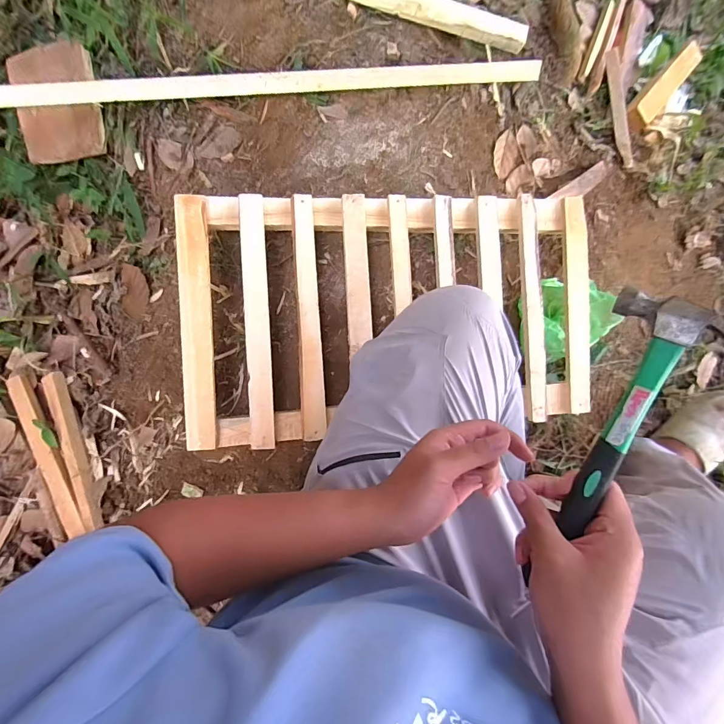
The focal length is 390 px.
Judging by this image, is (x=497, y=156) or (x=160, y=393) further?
(x=497, y=156)

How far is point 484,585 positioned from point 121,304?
0.76 meters

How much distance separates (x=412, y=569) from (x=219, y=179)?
0.68 m

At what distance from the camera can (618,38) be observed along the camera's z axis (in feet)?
3.18

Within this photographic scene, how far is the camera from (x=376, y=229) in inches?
26.75

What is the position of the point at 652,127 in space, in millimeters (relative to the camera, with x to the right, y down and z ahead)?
(755, -612, 1019)

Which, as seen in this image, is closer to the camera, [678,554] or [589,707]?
[589,707]

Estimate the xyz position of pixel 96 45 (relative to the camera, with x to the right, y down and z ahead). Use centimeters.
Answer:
(-45.2, -53.8, 66.6)

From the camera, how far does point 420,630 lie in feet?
0.93

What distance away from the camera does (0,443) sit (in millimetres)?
817

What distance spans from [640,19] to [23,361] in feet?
5.43

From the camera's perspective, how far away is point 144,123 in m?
0.69

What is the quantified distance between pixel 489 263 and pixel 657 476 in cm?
42.2

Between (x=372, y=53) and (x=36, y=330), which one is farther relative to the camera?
(x=36, y=330)

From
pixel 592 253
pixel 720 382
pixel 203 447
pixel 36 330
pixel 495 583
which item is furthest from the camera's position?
pixel 720 382

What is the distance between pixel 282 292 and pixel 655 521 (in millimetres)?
621

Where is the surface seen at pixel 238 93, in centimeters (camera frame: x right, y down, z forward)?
(-21.1, -45.9, 66.8)

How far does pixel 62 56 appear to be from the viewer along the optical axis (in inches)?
27.29

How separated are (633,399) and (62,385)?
0.98 m

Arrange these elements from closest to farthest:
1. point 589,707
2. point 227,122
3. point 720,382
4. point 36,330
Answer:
point 589,707, point 227,122, point 36,330, point 720,382

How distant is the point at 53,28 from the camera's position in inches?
26.86

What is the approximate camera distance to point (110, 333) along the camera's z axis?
773 mm

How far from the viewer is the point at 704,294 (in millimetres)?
1143
